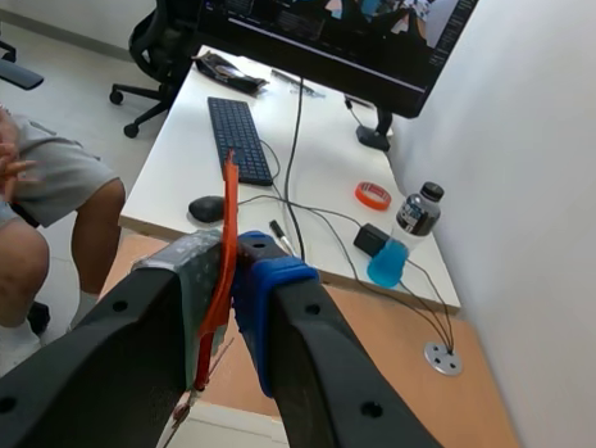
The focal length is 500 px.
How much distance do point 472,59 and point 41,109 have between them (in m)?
1.913

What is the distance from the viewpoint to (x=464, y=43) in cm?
134.0

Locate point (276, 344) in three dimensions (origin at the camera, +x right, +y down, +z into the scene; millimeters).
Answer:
(-4, 24, 98)

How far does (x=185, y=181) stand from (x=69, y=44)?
2379mm

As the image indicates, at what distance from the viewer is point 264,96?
1503 mm

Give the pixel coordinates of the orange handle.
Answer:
(231, 212)

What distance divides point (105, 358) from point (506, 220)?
101.0 centimetres

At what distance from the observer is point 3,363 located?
1.255 metres

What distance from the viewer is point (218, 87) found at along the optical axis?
1.452 m

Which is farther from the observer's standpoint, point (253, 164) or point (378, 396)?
point (253, 164)

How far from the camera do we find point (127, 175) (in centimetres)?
210.5

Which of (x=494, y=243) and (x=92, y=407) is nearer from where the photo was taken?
(x=92, y=407)

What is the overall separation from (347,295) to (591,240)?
1.327 feet

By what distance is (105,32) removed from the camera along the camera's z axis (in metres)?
2.848

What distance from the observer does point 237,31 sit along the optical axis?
3.976 ft

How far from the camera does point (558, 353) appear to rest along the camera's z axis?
78.0 cm

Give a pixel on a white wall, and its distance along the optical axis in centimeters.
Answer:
[581,190], 82.4 centimeters

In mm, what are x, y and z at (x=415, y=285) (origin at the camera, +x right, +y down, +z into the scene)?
(234, 123, 1006)

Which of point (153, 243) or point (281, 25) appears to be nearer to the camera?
point (153, 243)
